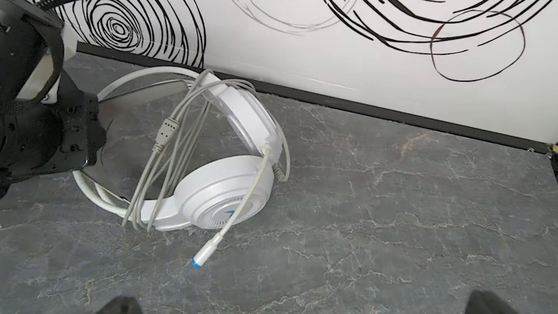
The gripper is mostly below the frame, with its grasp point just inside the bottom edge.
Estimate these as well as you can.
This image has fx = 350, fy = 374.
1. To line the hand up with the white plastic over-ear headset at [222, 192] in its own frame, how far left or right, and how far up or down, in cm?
Shift 6.6 centimeters to the left and 10.6 centimeters down.
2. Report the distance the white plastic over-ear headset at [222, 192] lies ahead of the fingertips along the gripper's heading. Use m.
0.177 meters in the pointing direction.
